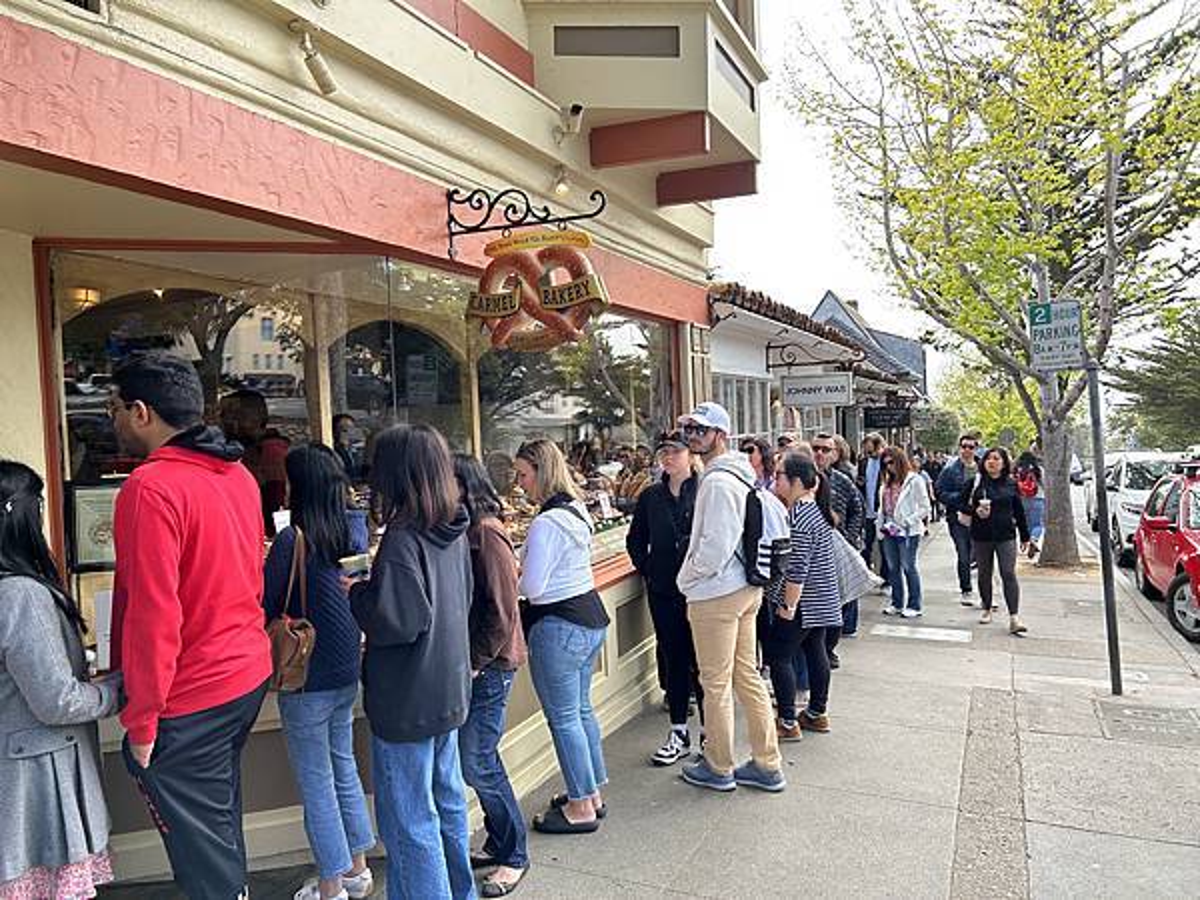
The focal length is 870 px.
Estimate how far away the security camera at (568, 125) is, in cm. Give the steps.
Endpoints: (570, 103), (560, 144)
Physical span ~ 27.3 cm
Apparent span = sqrt((570 - 560)**2 + (144 - 103)**2) = 42 px
Distance = focal length * physical span / apparent span = 870 * 27.3 / 42 = 565.5 cm
